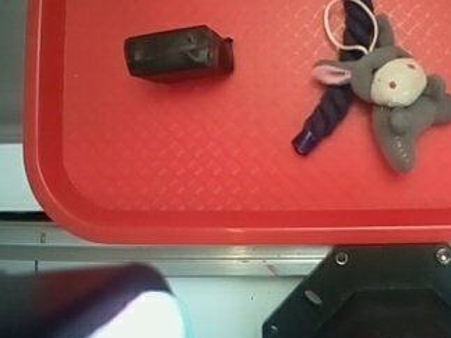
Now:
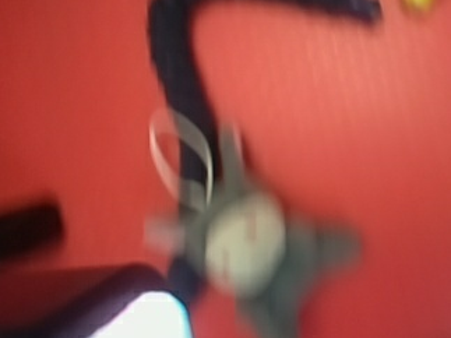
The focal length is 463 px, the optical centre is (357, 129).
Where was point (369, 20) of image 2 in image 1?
out of view
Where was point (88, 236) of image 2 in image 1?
[258, 71]
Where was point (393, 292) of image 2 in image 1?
out of view
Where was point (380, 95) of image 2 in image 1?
out of view
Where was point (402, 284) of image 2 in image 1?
out of view
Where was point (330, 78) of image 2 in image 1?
out of view
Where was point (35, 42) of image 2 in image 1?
out of view
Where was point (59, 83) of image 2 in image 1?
out of view
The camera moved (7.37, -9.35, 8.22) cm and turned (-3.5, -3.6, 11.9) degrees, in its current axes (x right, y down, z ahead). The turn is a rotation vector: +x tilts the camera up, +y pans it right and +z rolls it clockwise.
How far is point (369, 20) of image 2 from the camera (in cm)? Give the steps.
Same point in image 1: out of view, so can't triangulate
Depth by eye ~ 20.3 cm
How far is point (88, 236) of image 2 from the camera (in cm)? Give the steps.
Same point in image 1: (258, 71)
Lens distortion: too large to triangulate
Depth by eye ~ 21.1 cm
